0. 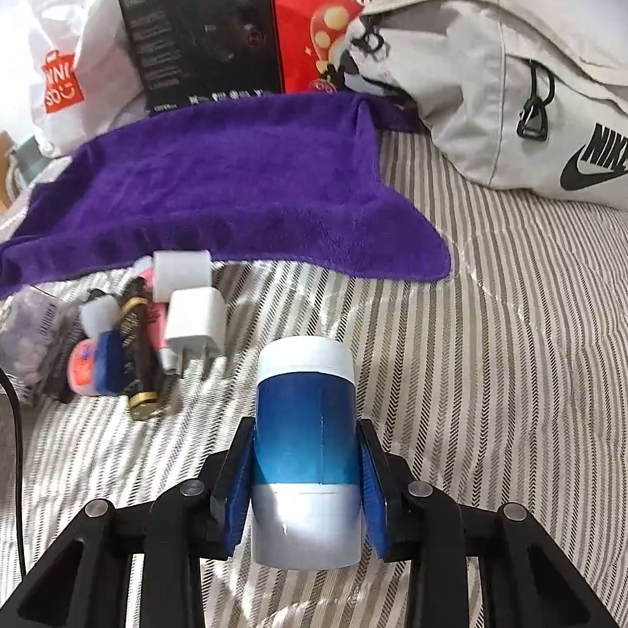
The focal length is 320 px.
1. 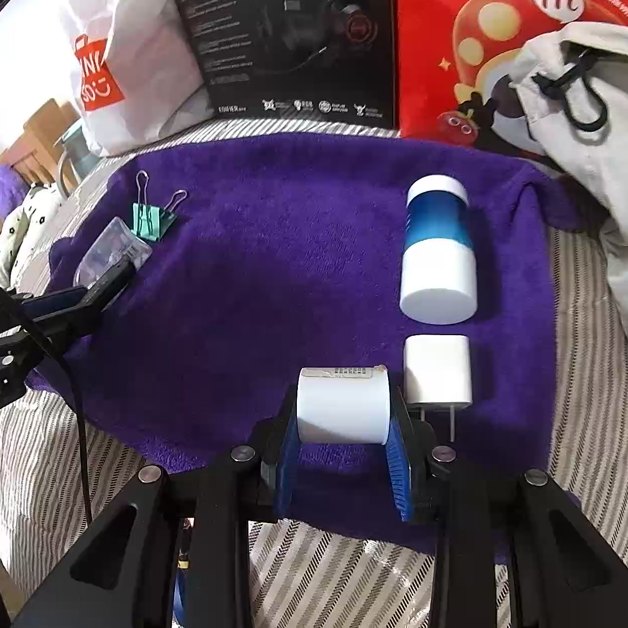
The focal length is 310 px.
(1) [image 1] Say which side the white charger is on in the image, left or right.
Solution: Right.
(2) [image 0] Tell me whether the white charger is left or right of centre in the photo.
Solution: Left.
